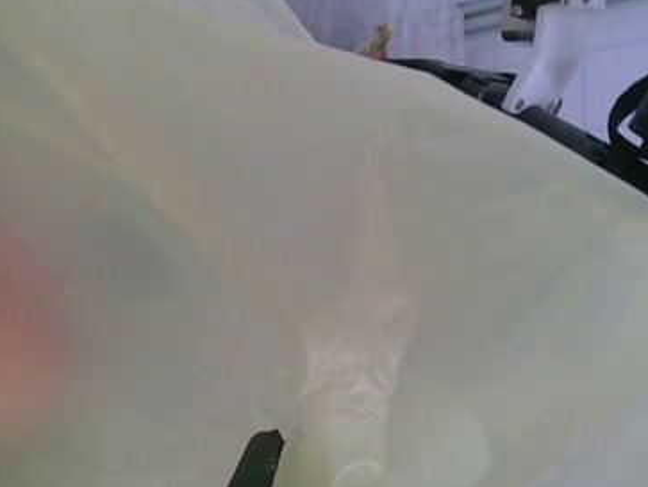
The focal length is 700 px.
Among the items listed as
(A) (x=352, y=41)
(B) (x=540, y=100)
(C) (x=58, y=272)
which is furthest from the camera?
(A) (x=352, y=41)

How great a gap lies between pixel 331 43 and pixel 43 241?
303 mm

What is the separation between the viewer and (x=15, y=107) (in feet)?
0.795

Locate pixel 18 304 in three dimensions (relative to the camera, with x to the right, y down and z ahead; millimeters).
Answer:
(-111, 22, 249)

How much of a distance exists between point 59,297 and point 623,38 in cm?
72.9

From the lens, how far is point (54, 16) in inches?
9.32

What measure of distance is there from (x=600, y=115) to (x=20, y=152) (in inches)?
27.64

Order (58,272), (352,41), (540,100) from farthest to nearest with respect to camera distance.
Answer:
(352,41) > (540,100) > (58,272)

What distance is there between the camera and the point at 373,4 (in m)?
0.577

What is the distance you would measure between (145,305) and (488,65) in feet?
2.230

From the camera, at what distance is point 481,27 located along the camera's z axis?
84.8 centimetres

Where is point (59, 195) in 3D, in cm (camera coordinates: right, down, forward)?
(-9.9, -1.8, 25.5)

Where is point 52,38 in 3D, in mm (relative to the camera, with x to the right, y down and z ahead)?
(-95, -72, 238)

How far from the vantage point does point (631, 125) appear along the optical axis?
0.323m

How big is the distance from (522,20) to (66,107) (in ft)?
0.738

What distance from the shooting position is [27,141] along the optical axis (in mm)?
246

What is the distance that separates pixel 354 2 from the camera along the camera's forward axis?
0.540 metres

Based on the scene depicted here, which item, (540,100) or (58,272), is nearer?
(58,272)

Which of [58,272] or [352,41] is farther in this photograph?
[352,41]

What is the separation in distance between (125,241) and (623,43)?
2.292 feet

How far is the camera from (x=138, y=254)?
0.275 metres

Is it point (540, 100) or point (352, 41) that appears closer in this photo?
point (540, 100)

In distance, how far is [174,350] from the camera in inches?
11.65
